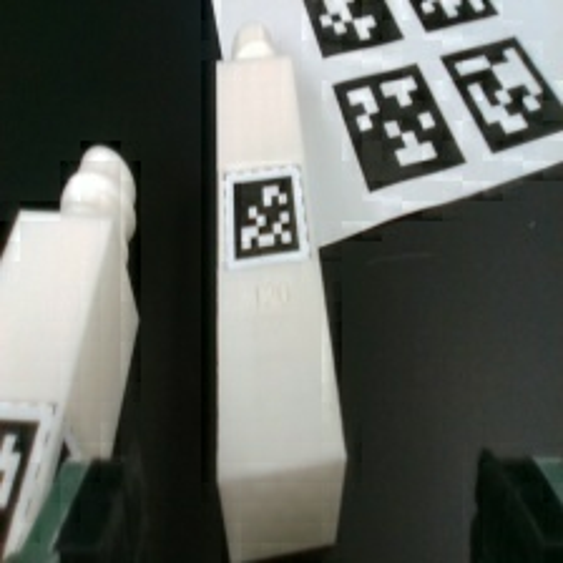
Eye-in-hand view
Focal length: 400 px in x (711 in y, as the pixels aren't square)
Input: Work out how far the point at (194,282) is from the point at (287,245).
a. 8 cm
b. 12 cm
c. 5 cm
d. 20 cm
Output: c. 5 cm
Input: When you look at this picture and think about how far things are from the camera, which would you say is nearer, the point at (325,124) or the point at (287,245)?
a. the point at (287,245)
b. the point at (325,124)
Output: a. the point at (287,245)
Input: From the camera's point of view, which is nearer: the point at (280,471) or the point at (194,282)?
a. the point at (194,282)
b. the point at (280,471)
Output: b. the point at (280,471)
